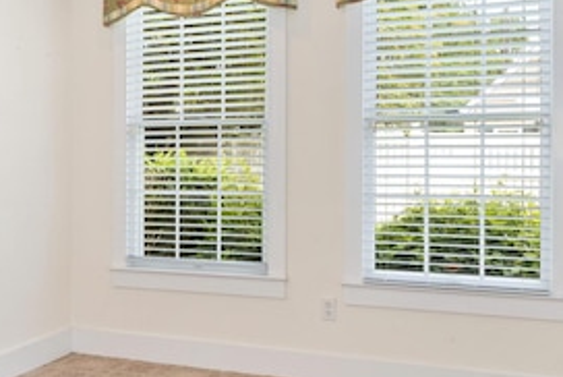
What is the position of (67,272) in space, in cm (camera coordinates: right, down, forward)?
(-129, 50, 439)

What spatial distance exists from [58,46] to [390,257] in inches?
88.4

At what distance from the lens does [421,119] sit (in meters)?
3.71

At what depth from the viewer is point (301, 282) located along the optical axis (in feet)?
13.0

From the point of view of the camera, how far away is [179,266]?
4.21m

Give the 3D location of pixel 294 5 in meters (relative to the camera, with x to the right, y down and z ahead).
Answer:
(0.06, -0.96, 3.88)

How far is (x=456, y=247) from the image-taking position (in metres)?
3.69

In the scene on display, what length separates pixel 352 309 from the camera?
3.86m

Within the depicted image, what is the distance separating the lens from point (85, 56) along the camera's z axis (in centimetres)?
436

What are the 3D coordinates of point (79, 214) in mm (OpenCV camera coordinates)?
(-1218, 155, 4399)

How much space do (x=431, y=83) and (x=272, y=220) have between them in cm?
108

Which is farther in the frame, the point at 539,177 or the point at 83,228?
the point at 83,228

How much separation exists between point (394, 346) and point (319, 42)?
160cm

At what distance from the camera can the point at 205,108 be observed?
13.5ft

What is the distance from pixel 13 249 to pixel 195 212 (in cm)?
101

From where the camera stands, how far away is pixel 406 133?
3755mm

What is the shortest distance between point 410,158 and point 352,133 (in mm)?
315

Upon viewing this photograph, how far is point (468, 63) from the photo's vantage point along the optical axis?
143 inches

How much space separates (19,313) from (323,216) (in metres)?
1.72
